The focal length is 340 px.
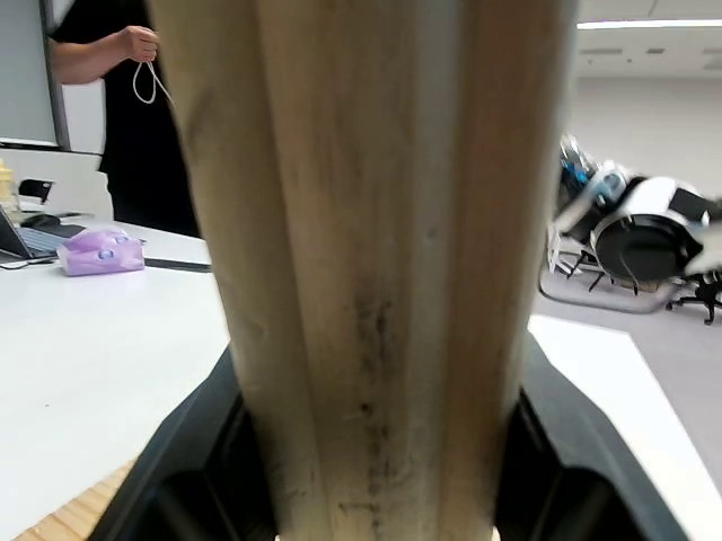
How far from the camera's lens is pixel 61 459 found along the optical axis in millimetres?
248

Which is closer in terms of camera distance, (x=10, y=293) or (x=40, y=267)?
(x=10, y=293)

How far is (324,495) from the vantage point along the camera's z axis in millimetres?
64

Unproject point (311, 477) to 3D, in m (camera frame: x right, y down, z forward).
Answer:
(-0.011, 0.033, 0.063)

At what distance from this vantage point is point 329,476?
6.2 centimetres

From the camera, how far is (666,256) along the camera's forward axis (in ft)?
0.873

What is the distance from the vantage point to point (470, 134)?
1.73 inches

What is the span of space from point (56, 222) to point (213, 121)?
4.149 feet

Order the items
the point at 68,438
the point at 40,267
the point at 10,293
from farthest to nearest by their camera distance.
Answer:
1. the point at 40,267
2. the point at 10,293
3. the point at 68,438

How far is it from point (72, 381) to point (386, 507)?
40.5cm

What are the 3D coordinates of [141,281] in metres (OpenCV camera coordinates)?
(-0.420, -0.023, 0.621)

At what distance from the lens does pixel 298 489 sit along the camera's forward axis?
64 mm

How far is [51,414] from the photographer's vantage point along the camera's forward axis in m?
0.289

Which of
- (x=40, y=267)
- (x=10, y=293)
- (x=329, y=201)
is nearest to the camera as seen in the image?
(x=329, y=201)

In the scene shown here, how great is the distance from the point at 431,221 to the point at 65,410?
1.266 feet

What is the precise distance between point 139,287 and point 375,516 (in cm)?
66.3

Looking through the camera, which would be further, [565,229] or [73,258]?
[73,258]

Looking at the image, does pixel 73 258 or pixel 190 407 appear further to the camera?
pixel 73 258

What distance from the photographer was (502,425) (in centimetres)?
5.9

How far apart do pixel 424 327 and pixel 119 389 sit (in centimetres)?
38.5

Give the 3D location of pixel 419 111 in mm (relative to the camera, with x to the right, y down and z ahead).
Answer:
(6, -23, 42)

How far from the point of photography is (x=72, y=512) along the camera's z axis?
0.620 feet

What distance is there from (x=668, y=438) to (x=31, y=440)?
0.555 meters
